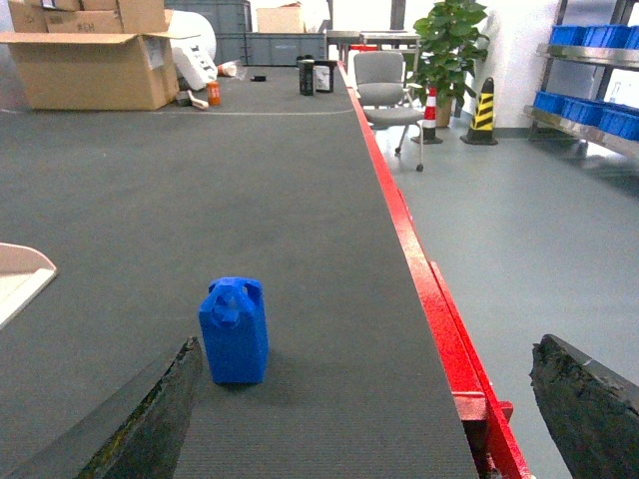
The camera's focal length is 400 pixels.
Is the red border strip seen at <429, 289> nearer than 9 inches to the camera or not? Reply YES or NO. NO
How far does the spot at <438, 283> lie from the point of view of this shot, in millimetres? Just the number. 497
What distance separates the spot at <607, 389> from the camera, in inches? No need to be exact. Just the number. 4
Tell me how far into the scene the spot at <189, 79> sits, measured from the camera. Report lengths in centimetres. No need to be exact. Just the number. 176
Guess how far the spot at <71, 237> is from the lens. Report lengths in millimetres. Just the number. 606
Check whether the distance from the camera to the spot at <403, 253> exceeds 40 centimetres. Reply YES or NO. YES
